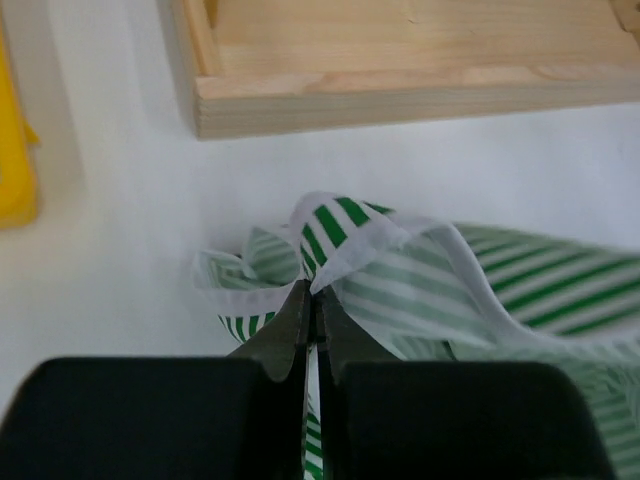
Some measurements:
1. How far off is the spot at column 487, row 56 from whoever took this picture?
Looking through the camera, the spot at column 487, row 56 is about 397 millimetres away.
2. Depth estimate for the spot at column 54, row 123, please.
Judging by eye, the spot at column 54, row 123 is 254 millimetres from the camera.
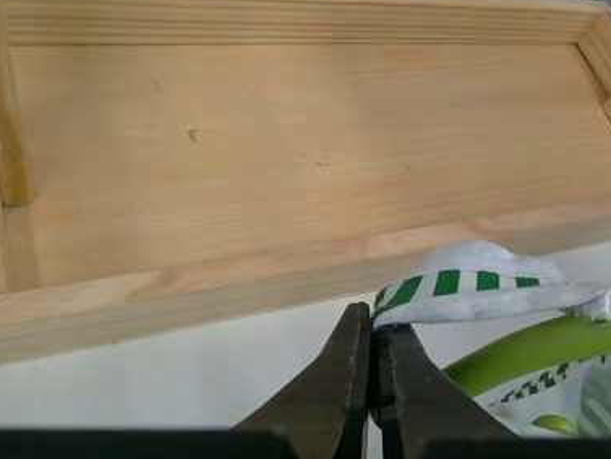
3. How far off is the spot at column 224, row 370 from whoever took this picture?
Looking through the camera, the spot at column 224, row 370 is about 375 millimetres away.
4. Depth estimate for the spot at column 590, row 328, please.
Judging by eye, the spot at column 590, row 328 is 115 millimetres from the camera.
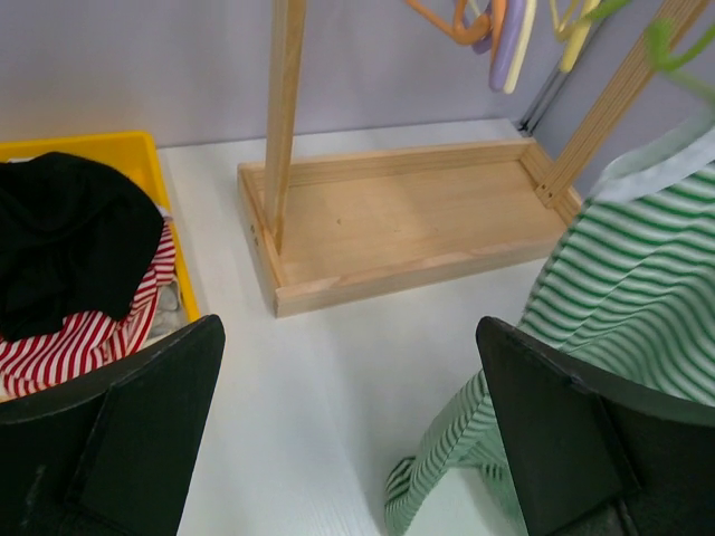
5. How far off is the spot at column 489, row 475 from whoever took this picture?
Looking through the camera, the spot at column 489, row 475 is about 490 millimetres away.
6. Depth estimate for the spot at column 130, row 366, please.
Judging by eye, the spot at column 130, row 366 is 96 millimetres from the camera.
